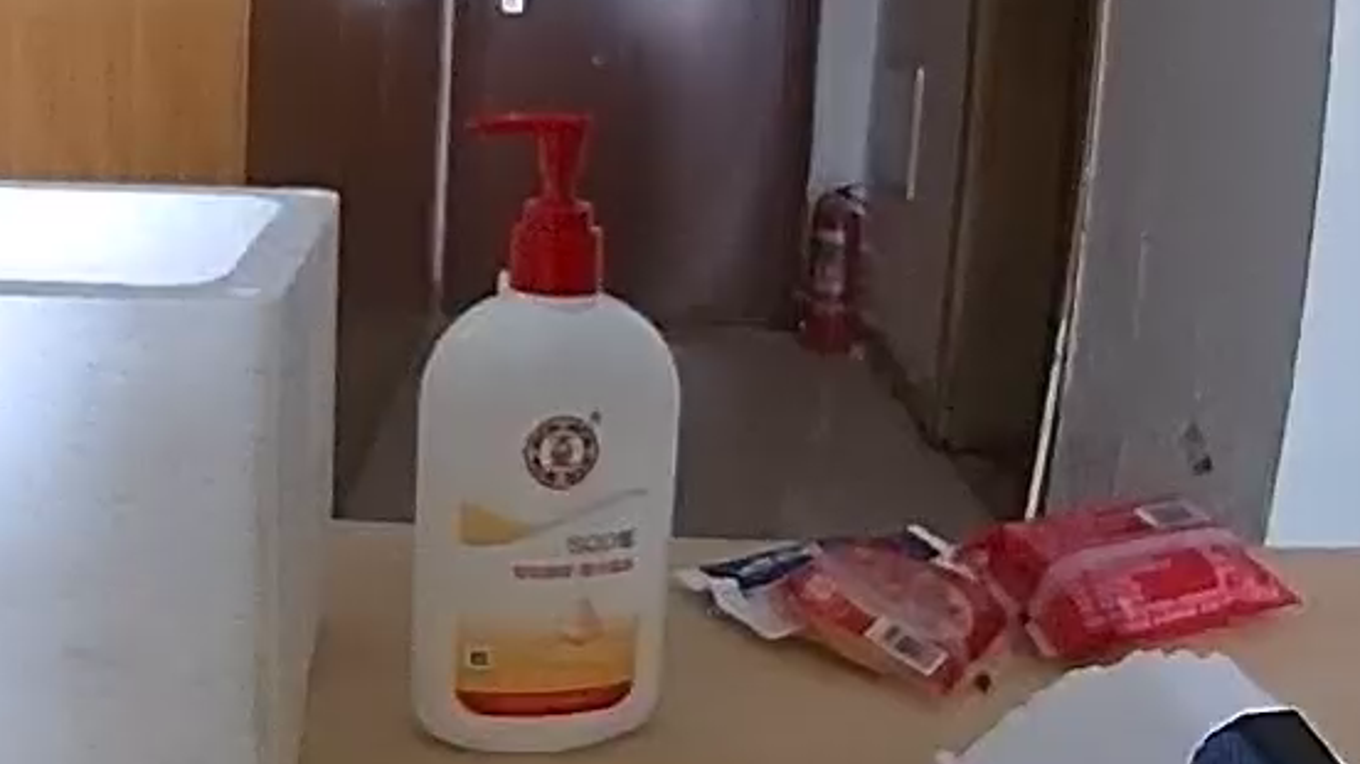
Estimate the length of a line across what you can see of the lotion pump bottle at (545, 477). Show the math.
Actual span ≈ 19.5 cm
Edge pixels: (532, 752), (564, 114)
Span in the image = √((564 − 532)² + (752 − 114)²) = 639 px
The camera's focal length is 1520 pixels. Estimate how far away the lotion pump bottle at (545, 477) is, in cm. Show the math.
Distance = focal length × actual span ÷ span in the image = 1520 × 19.5 ÷ 639 = 46.4 cm
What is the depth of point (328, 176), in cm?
234.2
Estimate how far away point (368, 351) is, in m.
2.873
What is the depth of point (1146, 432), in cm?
210.3
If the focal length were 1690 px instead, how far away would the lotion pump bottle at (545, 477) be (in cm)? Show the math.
Distance = focal length × actual span ÷ span in the image = 1690 × 19.5 ÷ 639 = 51.6 cm
